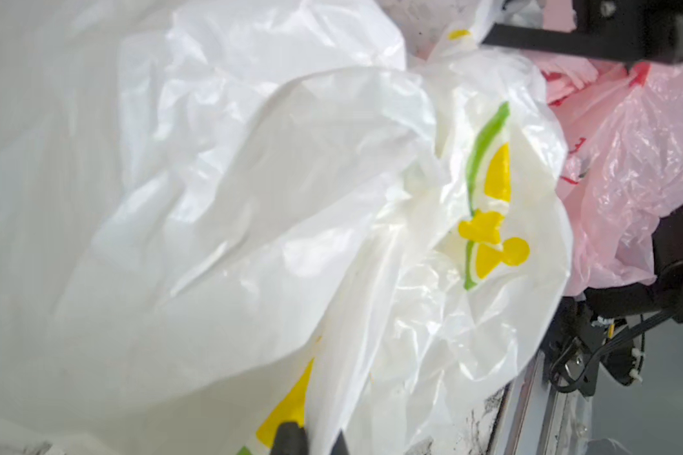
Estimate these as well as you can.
Counting only the direction the gripper points, the bag located at <181, 171> is ahead of the jaw tips by 0.015 m.
To reach the bag located at <181, 171>, the hand has to go left.
For the arm to point straight at the bag located at <181, 171>, its up/down shift in the gripper's own frame is 0.053 m up.
